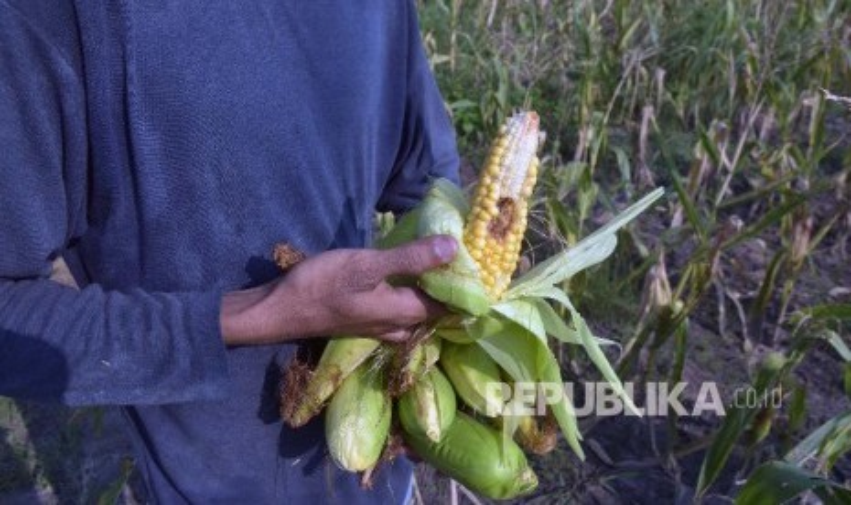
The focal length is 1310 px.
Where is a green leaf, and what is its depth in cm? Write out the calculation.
Pixel: (579, 253)
Opposite edges: (506, 297), (663, 193)
Apparent size = √((663 − 506)² + (297 − 193)²) = 188 px
Real size ≈ 14.6 cm
Distance from the camera = focal length × real size / apparent size = 1310 × 14.6 / 188 = 101.7 cm
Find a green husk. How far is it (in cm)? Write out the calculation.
Pixel: (478, 458)
Opposite edges: (405, 434), (537, 483)
Apparent size = √((537 − 405)² + (483 − 434)²) = 141 px
Real size ≈ 10.6 cm
Distance from the camera = focal length × real size / apparent size = 1310 × 10.6 / 141 = 98.5 cm
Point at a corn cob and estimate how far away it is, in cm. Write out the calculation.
Pixel: (504, 202)
Opposite edges: (487, 291), (522, 112)
Apparent size = √((522 − 487)² + (291 − 112)²) = 182 px
Real size ≈ 12.9 cm
Distance from the camera = focal length × real size / apparent size = 1310 × 12.9 / 182 = 92.9 cm
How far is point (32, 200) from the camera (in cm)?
83.0
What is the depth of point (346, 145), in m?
0.996
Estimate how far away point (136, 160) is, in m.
0.872
